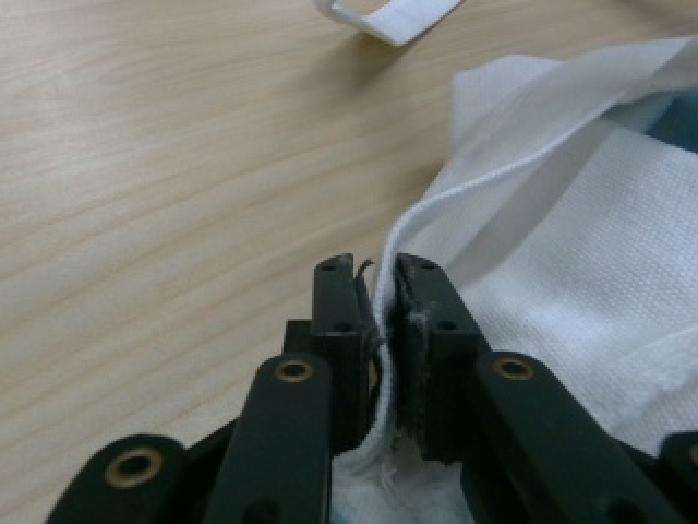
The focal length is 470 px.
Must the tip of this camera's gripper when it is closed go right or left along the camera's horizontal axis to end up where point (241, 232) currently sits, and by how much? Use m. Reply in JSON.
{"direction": "left", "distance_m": 0.039}

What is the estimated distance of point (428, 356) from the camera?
76mm

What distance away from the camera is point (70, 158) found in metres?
0.145

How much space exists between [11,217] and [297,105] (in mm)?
103

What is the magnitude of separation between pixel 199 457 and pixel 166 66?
0.165m

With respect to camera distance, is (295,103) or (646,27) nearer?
(295,103)

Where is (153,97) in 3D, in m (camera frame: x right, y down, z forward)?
(-0.071, -0.060, 0.168)

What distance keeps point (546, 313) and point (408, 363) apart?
47 mm

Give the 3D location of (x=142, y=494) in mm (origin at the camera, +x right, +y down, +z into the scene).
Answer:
(-23, 26, 51)

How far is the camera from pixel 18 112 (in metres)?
0.152

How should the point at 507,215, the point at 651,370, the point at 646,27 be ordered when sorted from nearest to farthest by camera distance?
1. the point at 651,370
2. the point at 507,215
3. the point at 646,27

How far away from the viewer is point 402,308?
0.091 meters

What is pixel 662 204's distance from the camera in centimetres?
11.1

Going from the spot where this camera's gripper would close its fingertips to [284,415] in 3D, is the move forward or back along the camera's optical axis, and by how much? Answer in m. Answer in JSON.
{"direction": "back", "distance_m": 0.052}

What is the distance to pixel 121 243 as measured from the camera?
0.130 metres

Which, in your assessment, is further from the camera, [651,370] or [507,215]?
[507,215]

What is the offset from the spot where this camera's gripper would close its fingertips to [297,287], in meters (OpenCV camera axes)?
(-0.022, 0.001, 0.020)

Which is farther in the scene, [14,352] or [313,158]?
[313,158]

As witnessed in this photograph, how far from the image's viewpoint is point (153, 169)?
14.8 cm

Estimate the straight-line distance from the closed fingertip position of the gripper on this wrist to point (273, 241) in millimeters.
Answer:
42

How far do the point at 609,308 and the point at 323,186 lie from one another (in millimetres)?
91

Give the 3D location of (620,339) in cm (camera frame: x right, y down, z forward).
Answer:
(5.7, 1.6, 10.0)

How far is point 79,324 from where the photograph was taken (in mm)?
114

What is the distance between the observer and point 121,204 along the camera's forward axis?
0.138m

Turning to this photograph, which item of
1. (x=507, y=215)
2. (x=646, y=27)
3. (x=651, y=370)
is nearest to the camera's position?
(x=651, y=370)

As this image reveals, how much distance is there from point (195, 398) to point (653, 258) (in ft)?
0.353
